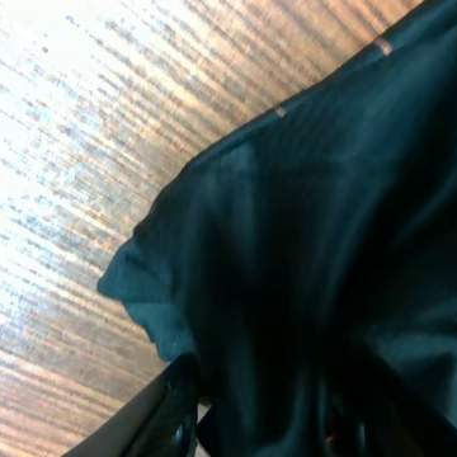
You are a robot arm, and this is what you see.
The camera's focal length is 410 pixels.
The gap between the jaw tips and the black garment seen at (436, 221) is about 5.0 cm.
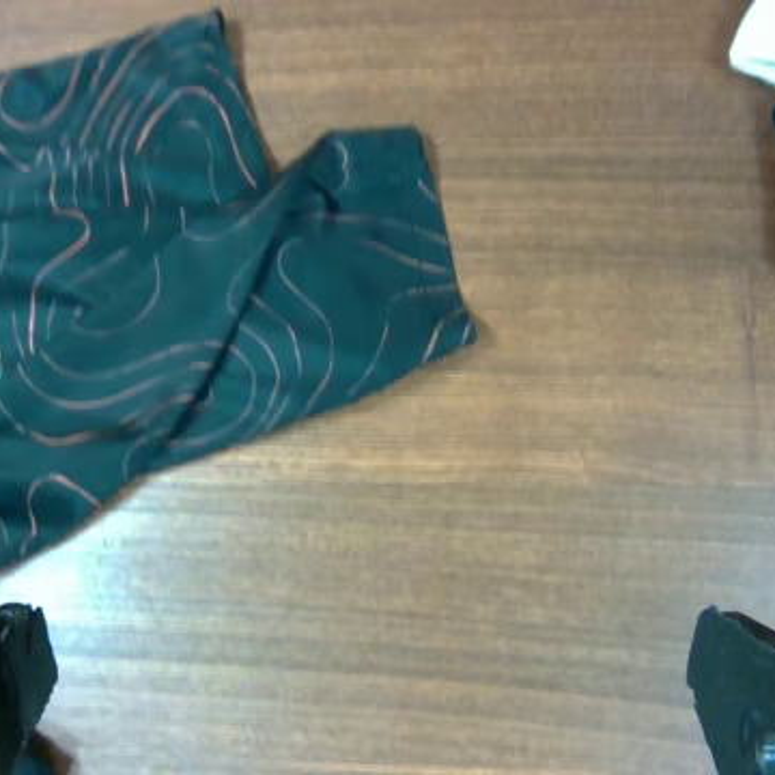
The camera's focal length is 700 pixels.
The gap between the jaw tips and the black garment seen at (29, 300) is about 31.7 cm.
